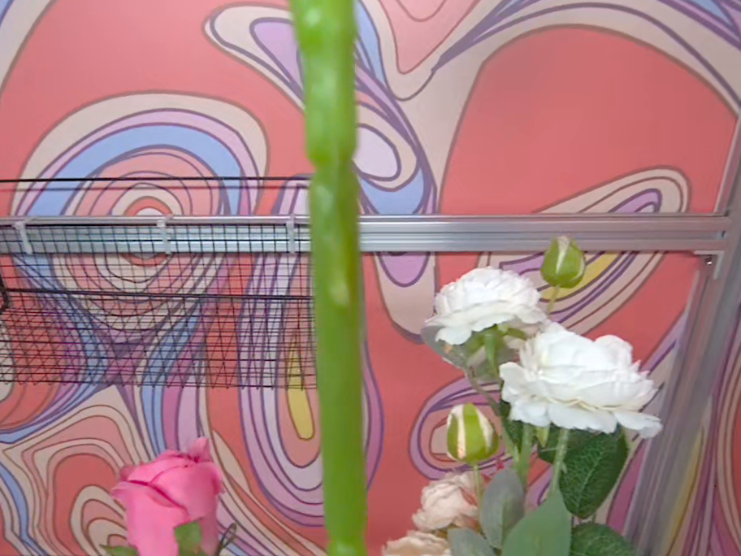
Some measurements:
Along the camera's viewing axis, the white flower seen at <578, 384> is 26 centimeters out.
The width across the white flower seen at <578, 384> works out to 4 centimeters.
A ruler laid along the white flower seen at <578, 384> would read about 7 centimeters.
